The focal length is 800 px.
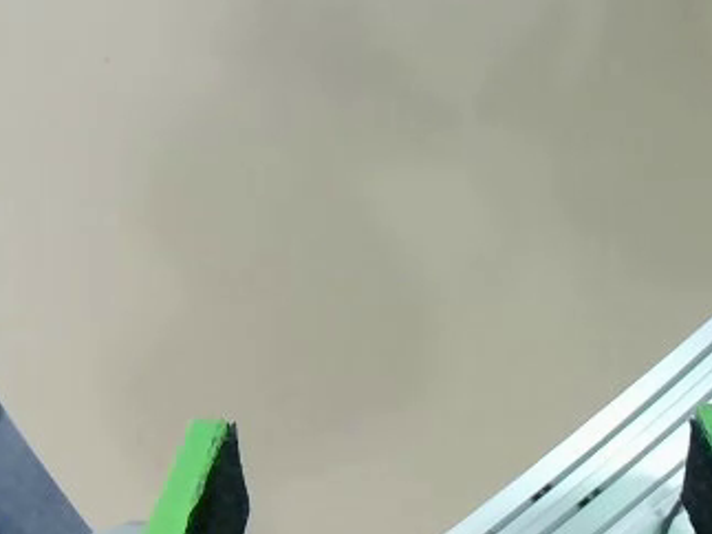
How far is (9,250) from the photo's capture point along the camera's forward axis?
1.825ft

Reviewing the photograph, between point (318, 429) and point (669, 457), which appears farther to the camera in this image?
point (669, 457)

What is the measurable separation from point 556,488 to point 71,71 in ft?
1.64

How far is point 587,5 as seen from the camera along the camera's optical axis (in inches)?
19.28

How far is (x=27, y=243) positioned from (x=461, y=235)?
1.024 ft

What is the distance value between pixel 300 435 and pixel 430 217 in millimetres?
167

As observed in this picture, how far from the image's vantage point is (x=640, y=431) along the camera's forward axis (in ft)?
2.04

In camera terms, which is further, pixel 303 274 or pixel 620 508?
pixel 620 508

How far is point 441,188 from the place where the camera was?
506 mm

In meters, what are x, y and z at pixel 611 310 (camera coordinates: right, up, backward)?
(0.161, -0.029, -0.488)

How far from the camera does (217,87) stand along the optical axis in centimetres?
53.0

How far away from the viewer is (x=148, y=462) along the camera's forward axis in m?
0.54

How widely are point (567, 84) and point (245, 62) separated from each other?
21.5 centimetres

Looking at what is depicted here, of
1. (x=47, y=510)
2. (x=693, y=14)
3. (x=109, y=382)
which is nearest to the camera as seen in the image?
(x=693, y=14)

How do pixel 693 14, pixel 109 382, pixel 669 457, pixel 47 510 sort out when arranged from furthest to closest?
pixel 47 510
pixel 669 457
pixel 109 382
pixel 693 14

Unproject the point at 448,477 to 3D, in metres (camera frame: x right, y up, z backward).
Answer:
(0.058, -0.137, -0.505)

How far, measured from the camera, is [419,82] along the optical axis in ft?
1.67

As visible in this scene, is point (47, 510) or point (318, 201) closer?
point (318, 201)

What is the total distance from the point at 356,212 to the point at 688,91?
232 mm

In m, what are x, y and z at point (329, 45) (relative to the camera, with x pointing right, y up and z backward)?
(-0.020, 0.146, -0.517)

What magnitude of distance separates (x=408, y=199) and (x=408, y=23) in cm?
11.7

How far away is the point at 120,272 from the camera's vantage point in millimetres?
541

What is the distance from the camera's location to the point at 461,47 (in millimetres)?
503
